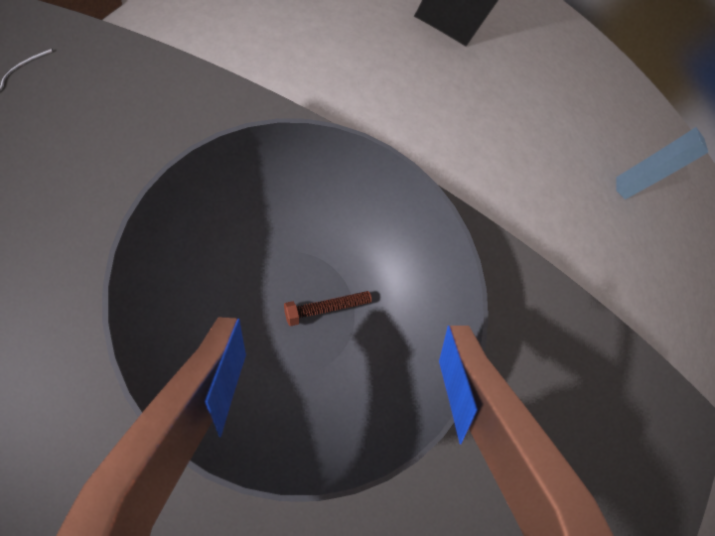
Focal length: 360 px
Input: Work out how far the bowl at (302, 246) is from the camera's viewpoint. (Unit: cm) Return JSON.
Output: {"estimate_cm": 22.9}
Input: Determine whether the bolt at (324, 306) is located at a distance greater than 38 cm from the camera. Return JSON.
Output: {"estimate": false}
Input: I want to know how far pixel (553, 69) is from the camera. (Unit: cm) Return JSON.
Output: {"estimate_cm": 204.1}
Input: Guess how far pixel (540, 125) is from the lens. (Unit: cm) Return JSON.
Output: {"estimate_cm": 175.7}
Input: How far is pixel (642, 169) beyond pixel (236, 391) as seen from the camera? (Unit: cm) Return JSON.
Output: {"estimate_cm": 145.2}
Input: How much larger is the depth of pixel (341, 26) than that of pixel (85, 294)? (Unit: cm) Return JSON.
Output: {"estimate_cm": 137.4}
